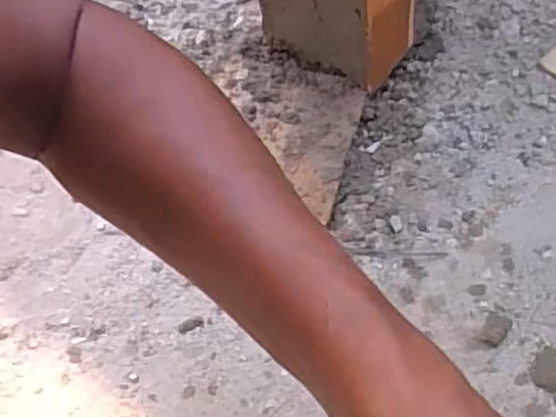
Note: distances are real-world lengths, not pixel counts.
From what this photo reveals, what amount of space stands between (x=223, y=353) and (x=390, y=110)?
342 millimetres

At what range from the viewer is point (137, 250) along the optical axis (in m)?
0.687

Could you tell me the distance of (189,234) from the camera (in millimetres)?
271

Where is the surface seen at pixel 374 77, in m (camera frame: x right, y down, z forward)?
(0.112, -0.148, 0.756)

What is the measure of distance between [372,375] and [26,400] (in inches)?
19.59

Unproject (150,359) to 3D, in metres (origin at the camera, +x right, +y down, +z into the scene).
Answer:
(-0.119, 0.144, 0.610)

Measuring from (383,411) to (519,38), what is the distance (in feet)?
2.338

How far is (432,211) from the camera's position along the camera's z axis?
0.671 m

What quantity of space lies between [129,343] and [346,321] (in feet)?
1.503

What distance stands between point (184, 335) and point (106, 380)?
0.081 m

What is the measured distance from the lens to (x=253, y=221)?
236mm

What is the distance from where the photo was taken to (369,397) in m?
0.187

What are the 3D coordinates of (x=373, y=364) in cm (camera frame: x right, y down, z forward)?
(2.9, 4.8, 19.1)

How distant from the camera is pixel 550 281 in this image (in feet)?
2.021

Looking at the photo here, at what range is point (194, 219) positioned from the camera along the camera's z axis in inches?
10.24

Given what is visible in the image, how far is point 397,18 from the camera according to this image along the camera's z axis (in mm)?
731

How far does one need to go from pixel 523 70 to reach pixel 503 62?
0.026 metres

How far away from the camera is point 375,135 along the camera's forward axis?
0.736 metres
